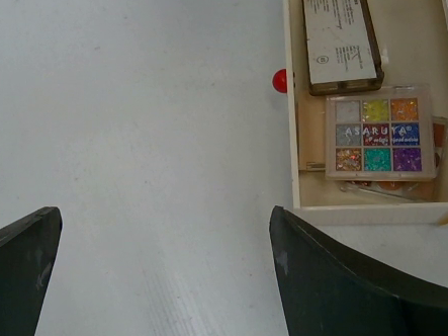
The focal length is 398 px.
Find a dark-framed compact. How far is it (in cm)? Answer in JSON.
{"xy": [340, 35], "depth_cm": 31.5}
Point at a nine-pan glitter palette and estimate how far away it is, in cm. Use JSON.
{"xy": [381, 134], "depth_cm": 28.5}
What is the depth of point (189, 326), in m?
0.317
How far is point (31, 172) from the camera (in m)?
0.400
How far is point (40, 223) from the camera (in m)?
0.130
